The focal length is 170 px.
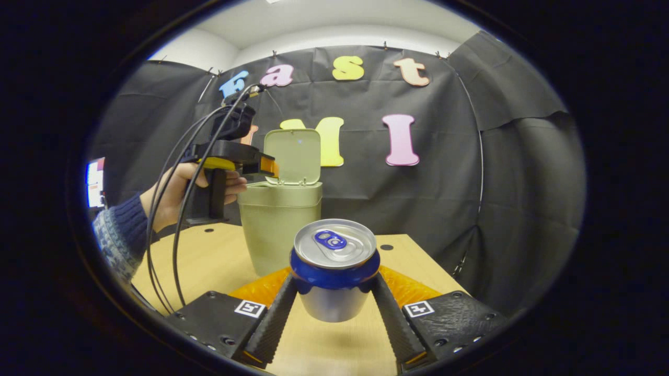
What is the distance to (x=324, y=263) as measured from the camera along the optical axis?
9.0cm

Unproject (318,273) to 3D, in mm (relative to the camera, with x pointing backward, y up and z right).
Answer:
(-90, -55, -11)

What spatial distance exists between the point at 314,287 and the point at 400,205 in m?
0.76

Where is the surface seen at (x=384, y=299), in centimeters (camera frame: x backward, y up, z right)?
(-8.3, -7.6, 3.1)

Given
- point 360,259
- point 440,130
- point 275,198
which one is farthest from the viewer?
point 440,130

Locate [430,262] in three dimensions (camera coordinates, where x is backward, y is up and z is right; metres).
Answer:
(-0.474, -0.274, 0.331)

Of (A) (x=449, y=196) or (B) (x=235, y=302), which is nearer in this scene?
(B) (x=235, y=302)

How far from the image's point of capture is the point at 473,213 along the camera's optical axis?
67.6 centimetres

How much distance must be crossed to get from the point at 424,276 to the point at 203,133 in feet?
4.64

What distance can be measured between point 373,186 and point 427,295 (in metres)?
0.73

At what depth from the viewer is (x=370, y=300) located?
0.33 m

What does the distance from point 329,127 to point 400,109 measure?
38.8 centimetres

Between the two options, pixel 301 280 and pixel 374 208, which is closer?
pixel 301 280

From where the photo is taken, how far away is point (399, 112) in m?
0.72

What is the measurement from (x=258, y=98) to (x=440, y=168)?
3.772ft

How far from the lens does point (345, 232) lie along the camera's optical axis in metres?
0.11

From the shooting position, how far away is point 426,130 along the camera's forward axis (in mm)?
689

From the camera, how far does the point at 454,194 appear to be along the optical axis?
69.2 centimetres

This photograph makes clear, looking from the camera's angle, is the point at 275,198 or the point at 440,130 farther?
the point at 440,130

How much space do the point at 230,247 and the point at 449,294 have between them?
719mm

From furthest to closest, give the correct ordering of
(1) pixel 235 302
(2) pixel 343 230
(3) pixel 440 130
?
(3) pixel 440 130 → (2) pixel 343 230 → (1) pixel 235 302

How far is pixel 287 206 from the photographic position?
1.154 ft

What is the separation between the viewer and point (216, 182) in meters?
0.18
